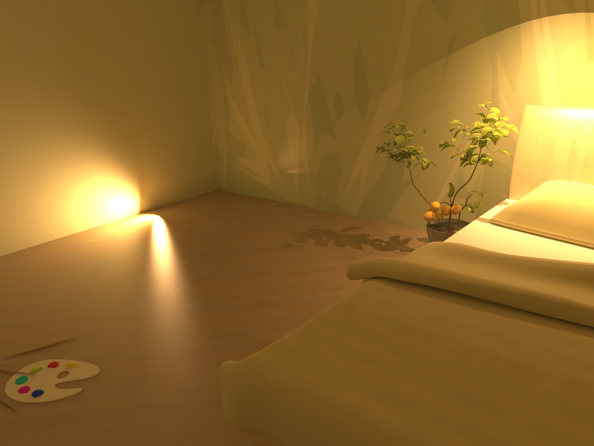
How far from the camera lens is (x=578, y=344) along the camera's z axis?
1481mm

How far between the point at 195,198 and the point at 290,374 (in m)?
3.50

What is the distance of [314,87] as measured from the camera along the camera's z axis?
3.91 m

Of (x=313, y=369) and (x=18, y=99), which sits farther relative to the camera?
(x=18, y=99)

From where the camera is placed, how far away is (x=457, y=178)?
3.36m

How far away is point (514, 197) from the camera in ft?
9.65

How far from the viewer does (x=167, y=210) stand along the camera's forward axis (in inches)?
174

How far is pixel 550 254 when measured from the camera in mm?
2186

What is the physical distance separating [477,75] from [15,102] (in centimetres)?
302

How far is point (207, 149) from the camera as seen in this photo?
15.8 ft

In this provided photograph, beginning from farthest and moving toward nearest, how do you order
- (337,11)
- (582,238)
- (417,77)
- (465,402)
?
(337,11)
(417,77)
(582,238)
(465,402)

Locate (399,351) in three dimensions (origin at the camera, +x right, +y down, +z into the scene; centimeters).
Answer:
(30, 37, 150)

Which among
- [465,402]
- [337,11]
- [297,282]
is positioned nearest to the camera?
[465,402]

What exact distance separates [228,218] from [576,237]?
2585 mm

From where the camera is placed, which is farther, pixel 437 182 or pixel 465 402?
pixel 437 182

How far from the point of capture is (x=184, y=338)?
7.98 feet

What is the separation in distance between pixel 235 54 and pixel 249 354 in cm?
290

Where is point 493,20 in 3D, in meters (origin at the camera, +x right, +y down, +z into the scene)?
(1.13, -1.16, 2.94)

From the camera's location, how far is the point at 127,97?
412 centimetres

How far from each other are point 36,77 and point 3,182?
757 millimetres

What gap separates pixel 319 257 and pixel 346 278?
1.17 feet

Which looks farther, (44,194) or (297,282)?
(44,194)

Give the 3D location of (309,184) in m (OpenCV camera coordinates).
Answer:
(0.10, -0.32, 4.22)
